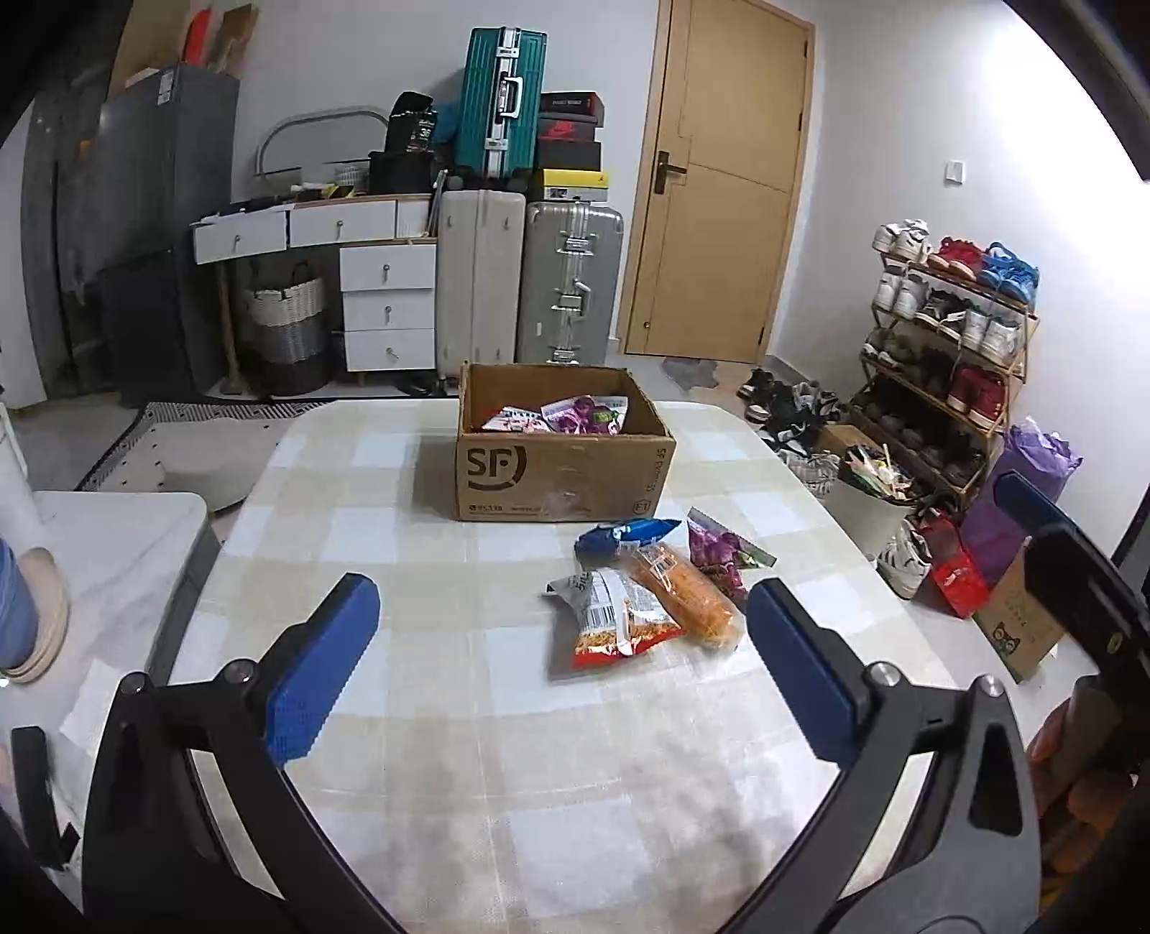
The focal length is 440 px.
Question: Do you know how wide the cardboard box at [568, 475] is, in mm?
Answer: 226 millimetres

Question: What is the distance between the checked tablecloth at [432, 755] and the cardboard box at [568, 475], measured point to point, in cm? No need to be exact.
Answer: 30 centimetres

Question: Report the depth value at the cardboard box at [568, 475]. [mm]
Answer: 456 millimetres

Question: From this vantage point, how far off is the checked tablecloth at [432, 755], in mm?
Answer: 253 millimetres

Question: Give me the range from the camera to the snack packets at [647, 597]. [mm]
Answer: 357 millimetres

